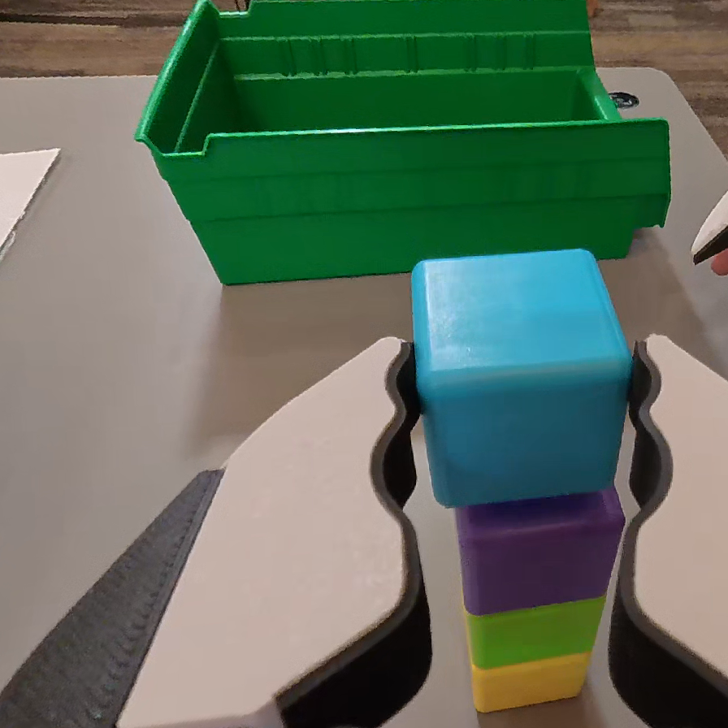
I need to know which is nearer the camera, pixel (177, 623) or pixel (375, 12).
pixel (177, 623)
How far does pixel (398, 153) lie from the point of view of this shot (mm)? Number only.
368
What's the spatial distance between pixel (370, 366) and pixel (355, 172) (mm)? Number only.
279
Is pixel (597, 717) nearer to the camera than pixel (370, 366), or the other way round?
pixel (370, 366)
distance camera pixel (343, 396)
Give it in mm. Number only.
113
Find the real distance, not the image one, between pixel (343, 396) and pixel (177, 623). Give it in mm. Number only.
46
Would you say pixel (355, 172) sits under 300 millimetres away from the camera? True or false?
False
